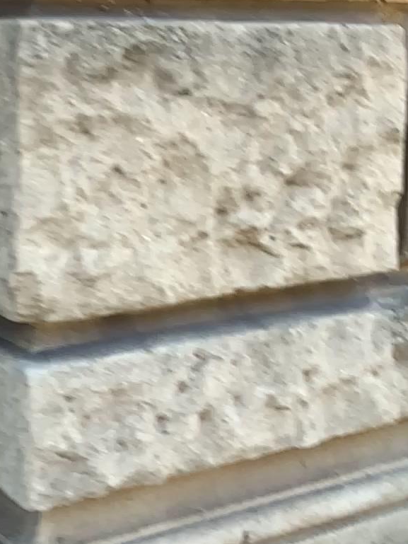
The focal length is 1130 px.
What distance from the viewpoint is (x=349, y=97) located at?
6.22 ft

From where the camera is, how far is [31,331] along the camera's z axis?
171 centimetres

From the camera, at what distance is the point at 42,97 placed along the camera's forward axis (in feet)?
5.14

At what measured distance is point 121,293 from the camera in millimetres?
1753

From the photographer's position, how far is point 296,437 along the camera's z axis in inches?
81.0

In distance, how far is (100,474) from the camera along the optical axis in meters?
1.78

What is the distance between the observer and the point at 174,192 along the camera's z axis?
174 centimetres

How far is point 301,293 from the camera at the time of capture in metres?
1.96

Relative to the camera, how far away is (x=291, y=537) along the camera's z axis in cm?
205
